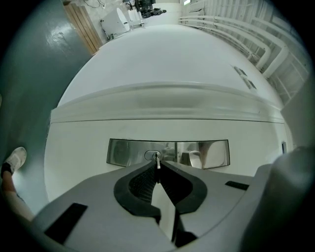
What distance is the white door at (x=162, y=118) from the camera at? 19.7cm
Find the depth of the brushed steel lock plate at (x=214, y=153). 14.6cm
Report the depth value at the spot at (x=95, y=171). 16.5cm
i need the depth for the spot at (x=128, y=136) 18.7cm
